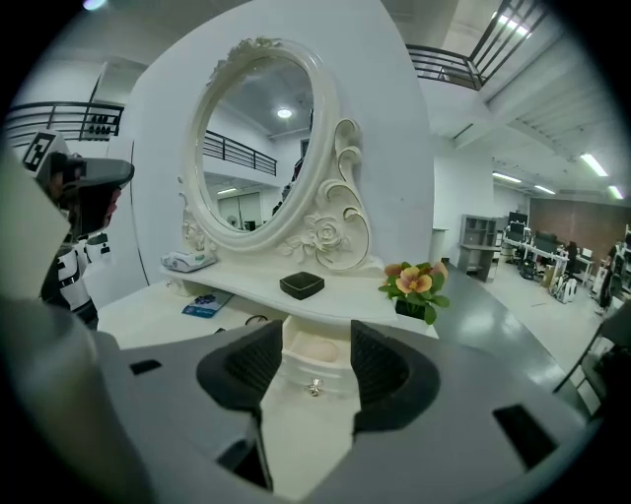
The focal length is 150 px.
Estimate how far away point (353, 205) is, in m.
0.278
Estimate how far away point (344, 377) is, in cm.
13.7
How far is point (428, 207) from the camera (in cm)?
27.0
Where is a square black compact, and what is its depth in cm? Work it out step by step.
Location: (302, 284)
Opposite edges: (280, 285), (323, 285)
Apparent span = 323 − 280 = 43 px
Real span ≈ 8.0 cm
Depth = focal length × real span ÷ apparent span = 150 × 8.0 ÷ 43 = 27.9 cm
